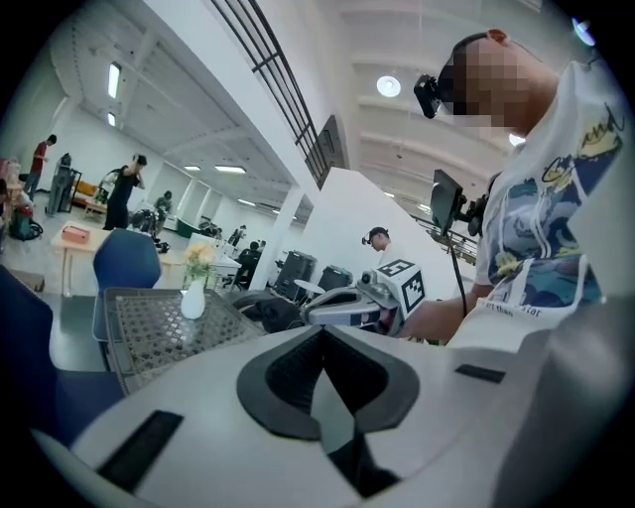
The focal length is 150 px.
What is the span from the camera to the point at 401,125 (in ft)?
11.623

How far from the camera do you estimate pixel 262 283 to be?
296.8 cm

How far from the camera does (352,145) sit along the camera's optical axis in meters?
4.578

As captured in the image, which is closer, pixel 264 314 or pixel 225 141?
pixel 264 314

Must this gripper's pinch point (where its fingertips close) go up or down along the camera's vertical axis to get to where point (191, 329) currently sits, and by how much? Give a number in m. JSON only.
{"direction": "down", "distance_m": 0.254}

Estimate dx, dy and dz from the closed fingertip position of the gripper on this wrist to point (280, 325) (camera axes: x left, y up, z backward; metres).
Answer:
(0.291, -0.481, -0.916)

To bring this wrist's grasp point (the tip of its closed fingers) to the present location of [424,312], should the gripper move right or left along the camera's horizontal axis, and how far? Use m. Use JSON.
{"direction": "right", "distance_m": 0.180}

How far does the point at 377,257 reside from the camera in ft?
10.837

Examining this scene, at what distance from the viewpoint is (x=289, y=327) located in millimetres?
1009

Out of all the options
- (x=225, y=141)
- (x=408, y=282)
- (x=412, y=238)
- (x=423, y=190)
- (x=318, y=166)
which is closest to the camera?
(x=408, y=282)

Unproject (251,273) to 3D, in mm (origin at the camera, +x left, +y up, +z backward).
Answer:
(1508, -443, -3184)

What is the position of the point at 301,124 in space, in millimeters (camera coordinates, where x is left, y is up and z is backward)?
(349, 2570, -2424)

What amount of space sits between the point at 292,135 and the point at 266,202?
3533 millimetres

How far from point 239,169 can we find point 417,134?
5.375 m

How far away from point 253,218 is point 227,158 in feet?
9.681

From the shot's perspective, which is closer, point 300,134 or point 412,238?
point 300,134

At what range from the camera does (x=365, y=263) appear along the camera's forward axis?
131.37 inches

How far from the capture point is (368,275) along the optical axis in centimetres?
25.2

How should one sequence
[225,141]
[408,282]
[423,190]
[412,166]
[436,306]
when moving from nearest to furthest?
[408,282], [436,306], [225,141], [412,166], [423,190]

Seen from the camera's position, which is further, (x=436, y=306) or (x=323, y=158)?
(x=323, y=158)

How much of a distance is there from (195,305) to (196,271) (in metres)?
0.148

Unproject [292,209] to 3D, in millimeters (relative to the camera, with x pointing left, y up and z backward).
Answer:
(557, 922, -3050)

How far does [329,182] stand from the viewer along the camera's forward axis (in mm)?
3853

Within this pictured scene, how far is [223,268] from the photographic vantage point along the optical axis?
6.812ft

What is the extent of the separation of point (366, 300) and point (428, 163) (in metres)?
6.804

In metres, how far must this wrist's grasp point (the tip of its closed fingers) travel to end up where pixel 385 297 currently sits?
0.135

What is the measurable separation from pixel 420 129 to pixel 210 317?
245.07 inches
